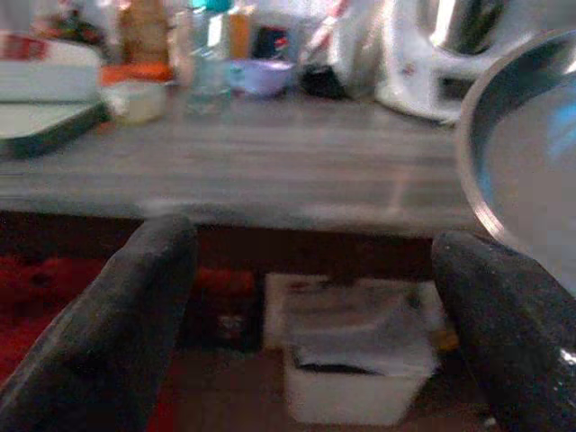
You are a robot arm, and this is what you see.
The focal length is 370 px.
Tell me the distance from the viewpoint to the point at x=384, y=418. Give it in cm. about 89.0 cm
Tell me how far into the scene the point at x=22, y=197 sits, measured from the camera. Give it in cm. about 31.8 cm
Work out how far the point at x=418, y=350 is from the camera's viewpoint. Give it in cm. about 80.3 cm
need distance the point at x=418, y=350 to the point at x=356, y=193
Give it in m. about 0.585 m
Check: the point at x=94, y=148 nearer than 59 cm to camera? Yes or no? yes
